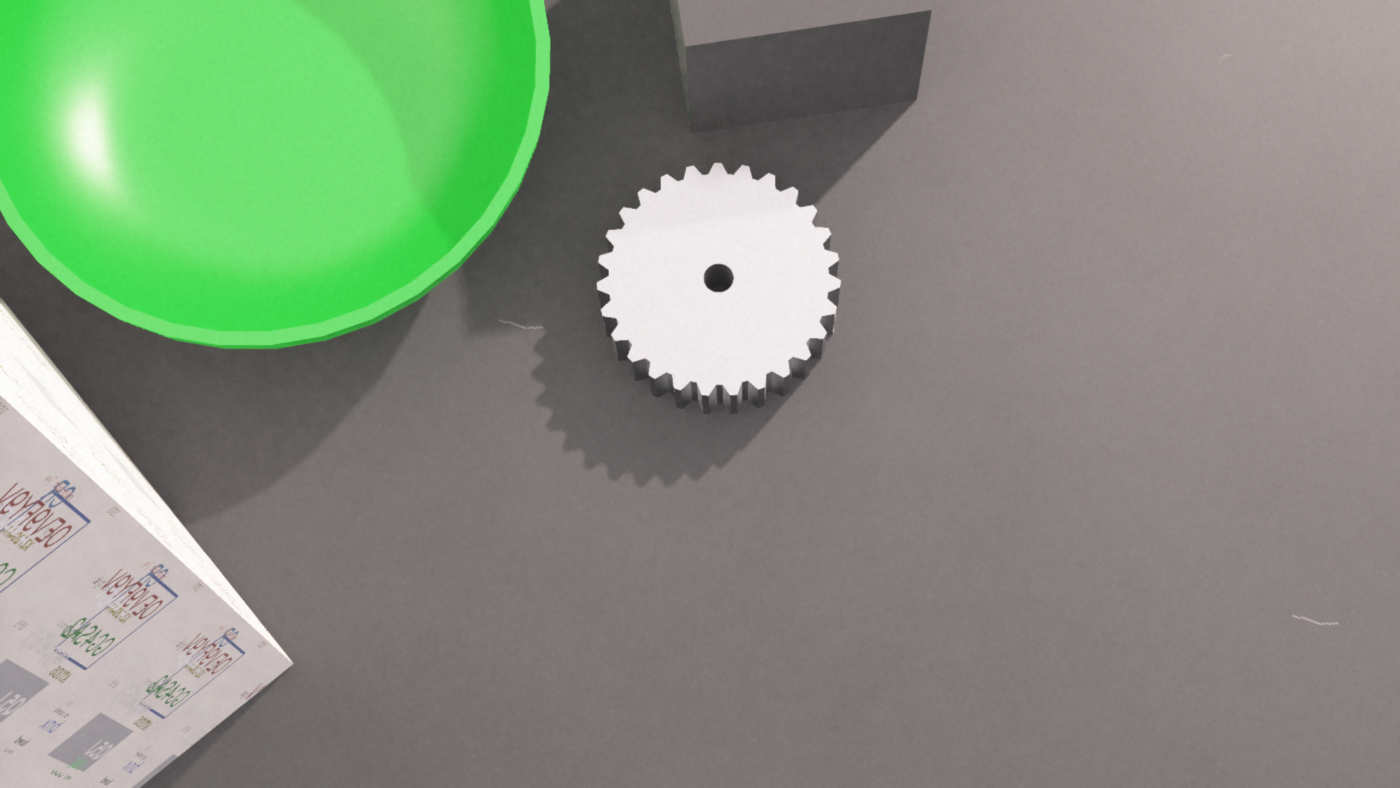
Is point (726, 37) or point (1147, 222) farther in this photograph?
point (1147, 222)

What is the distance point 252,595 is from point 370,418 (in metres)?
0.047

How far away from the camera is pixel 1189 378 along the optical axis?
59.0 centimetres

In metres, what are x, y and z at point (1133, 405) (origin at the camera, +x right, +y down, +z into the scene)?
(0.097, 0.003, 0.589)

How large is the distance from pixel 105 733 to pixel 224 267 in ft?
0.402

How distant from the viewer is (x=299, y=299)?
0.587 m

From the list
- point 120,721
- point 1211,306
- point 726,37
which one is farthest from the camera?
point 1211,306

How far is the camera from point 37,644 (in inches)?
17.55

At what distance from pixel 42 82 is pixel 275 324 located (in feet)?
0.264

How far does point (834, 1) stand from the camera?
55.8 centimetres

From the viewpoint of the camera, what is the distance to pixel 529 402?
0.592m

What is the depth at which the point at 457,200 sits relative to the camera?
591mm

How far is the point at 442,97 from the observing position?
605 mm

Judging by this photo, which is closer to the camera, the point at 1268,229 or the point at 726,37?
the point at 726,37

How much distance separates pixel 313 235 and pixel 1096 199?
0.178m

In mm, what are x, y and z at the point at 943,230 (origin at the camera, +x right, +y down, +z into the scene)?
(55, -37, 600)

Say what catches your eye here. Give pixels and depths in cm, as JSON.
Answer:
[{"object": "gear", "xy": [703, 255], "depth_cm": 58.2}]

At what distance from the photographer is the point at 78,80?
1.975 feet
